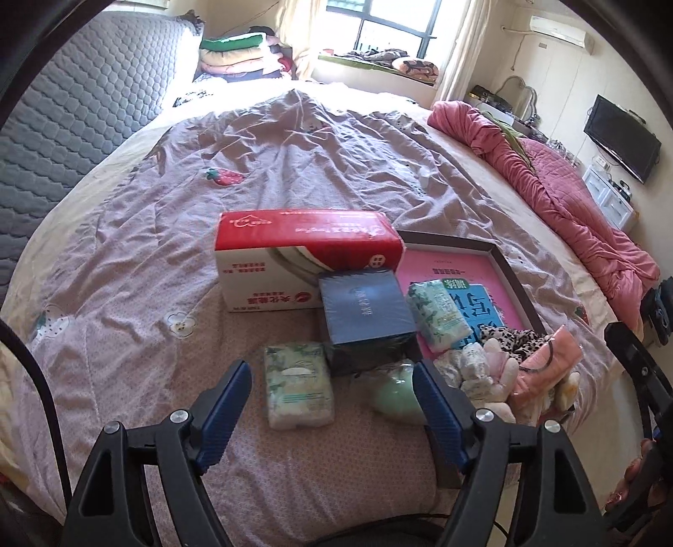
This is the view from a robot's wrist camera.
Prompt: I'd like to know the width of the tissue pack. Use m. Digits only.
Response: 0.05

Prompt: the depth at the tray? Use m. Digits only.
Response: 0.32

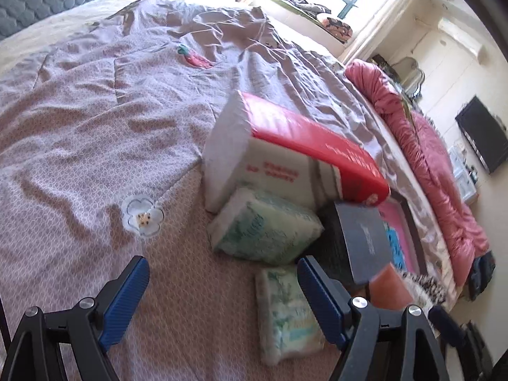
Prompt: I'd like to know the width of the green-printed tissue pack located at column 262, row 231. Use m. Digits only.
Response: 0.05

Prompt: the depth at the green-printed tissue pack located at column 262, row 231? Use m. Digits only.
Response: 0.14

